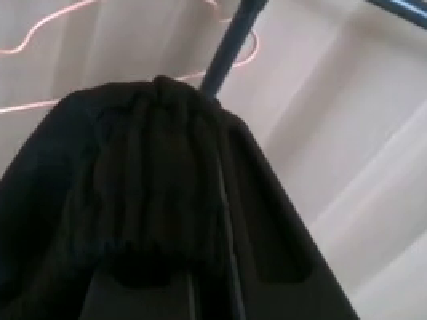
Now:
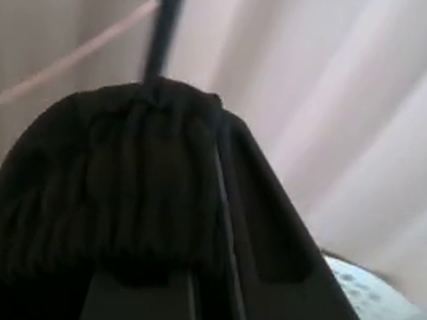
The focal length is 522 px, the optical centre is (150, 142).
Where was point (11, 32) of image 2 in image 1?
[97, 67]
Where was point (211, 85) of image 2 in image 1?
hidden
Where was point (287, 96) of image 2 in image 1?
[314, 195]
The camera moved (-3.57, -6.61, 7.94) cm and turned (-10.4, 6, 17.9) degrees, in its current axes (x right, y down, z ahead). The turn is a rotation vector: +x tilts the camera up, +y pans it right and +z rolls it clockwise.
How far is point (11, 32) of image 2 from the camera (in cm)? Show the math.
Same point in image 1: (97, 67)
Lens distortion: small
With the camera's turn undone = (97, 67) rotated by (10.4, -6, -17.9) degrees = (1, -4)
Shift in y = -4 - 32 = -36 px
Pixels from centre = -4 - 142 = -146 px
Depth = (focal length × move down - pixels from centre × move ahead) / shift = (522 × (-6.61) - (-146) × 7.94) / (-36) = (-3450.42 - (-1159.24)) / (-36) = -2291.18 / (-36) = 63.6 cm
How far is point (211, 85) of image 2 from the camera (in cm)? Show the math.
Same point in image 1: hidden, so can't triangulate
Estimated depth ≈ 76.0 cm
